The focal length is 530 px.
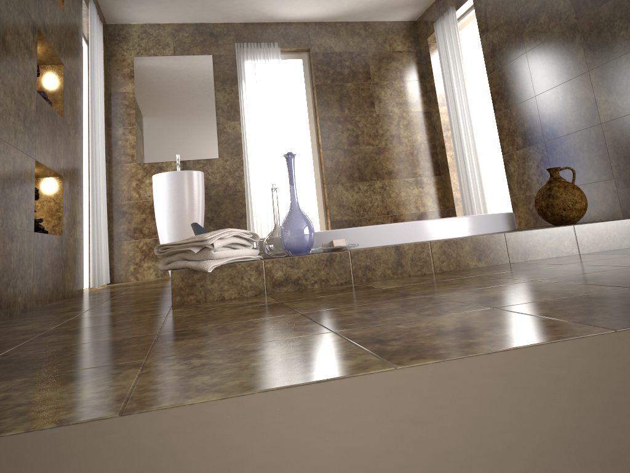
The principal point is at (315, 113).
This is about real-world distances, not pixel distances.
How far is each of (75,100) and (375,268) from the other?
2579 mm

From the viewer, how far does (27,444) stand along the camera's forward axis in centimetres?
54

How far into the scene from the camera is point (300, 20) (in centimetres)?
573

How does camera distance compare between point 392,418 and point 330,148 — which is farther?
point 330,148

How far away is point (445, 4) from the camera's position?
540 centimetres

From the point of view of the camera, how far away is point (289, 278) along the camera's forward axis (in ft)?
6.48

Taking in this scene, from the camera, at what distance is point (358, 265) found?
2041 millimetres

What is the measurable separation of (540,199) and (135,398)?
2.24 metres

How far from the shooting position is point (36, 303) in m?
2.56

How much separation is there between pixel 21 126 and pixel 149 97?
2779 millimetres

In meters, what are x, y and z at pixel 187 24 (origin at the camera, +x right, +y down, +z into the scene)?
(-1.31, -0.93, 5.50)

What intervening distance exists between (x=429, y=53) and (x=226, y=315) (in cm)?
476

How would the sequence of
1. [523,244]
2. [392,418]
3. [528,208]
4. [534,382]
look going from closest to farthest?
[392,418] → [534,382] → [523,244] → [528,208]

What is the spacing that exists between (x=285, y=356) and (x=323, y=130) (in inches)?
185

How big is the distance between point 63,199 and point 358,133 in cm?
312

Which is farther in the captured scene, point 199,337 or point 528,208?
point 528,208

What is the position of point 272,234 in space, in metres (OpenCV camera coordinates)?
(-0.18, 0.49, 2.19)

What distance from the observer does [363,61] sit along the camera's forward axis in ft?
19.1

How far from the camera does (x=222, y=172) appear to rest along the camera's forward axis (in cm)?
520

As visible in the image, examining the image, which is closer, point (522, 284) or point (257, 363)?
point (257, 363)

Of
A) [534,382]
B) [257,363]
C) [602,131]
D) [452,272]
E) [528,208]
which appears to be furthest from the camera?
[528,208]

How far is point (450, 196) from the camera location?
5.50 meters

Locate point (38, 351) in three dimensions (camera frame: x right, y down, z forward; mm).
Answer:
(-599, 514, 1153)
